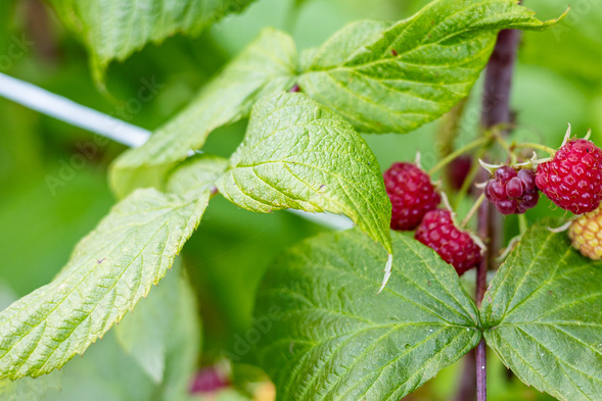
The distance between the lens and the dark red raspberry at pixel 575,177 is 23.6 centimetres.
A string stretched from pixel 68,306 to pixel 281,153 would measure 6.5 centimetres.
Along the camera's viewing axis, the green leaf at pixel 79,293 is 23.1 centimetres out.
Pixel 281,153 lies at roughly 22.5 centimetres from the camera.
